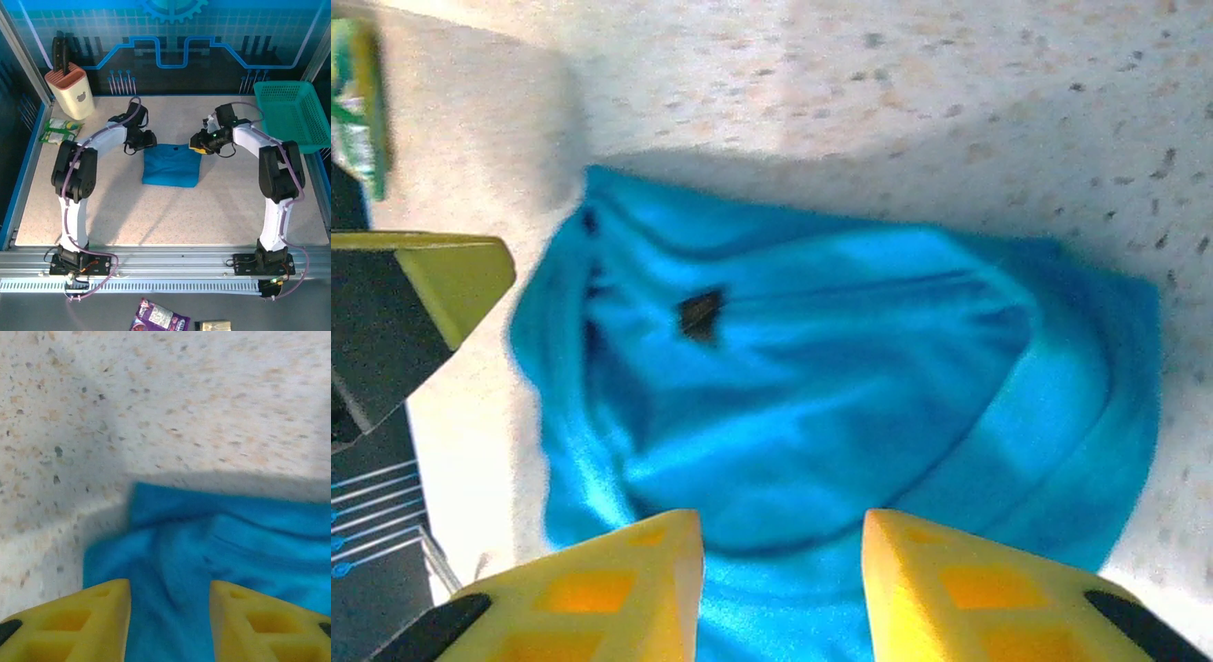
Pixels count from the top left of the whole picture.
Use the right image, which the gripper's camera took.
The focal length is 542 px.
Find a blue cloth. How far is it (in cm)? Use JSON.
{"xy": [843, 400], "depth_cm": 13.0}
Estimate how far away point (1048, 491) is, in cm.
10.8
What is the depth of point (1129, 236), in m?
0.105
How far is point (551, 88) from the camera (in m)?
0.246
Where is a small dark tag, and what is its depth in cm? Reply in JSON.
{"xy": [697, 313], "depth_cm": 15.1}
